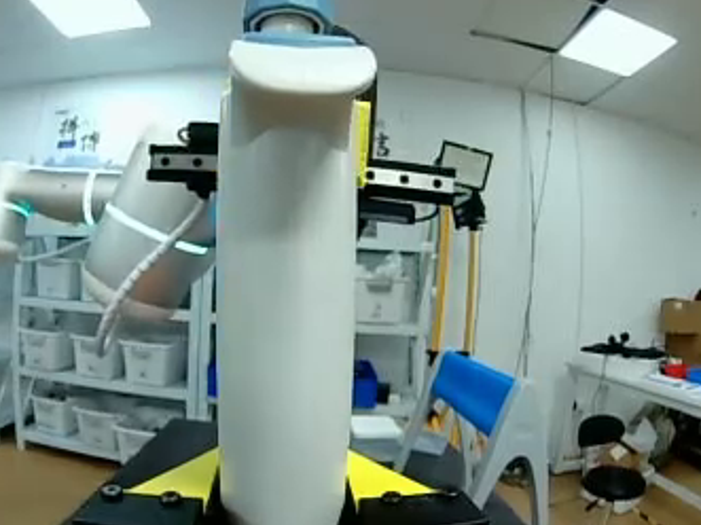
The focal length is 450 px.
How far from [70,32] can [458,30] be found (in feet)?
7.637

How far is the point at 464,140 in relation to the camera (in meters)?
2.894

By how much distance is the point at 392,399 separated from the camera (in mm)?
2281

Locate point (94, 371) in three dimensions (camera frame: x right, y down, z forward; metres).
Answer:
(-1.401, 0.595, 2.119)

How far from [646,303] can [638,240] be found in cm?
48.6

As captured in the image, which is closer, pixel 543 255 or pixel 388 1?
pixel 388 1

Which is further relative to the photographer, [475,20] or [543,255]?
[543,255]

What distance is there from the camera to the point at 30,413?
7.381 ft

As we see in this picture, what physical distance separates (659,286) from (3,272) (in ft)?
15.566

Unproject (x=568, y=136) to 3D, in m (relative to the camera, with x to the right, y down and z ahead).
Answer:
(1.655, -0.948, 2.982)

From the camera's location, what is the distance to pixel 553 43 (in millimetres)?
2295

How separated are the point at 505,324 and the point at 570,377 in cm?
68.1

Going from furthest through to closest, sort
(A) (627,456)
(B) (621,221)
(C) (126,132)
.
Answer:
(B) (621,221), (C) (126,132), (A) (627,456)

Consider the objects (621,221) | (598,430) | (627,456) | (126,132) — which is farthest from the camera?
(621,221)

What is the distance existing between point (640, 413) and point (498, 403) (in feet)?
10.467

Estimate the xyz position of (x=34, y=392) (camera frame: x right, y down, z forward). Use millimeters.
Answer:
(-1986, 817, 2235)

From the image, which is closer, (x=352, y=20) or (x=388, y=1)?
(x=388, y=1)

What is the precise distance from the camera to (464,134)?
2.898 m

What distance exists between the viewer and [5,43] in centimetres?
205.5

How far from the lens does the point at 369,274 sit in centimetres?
217.2

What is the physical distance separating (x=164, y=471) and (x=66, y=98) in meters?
3.126

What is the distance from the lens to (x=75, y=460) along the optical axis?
206.9 cm

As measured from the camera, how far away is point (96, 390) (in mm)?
2371
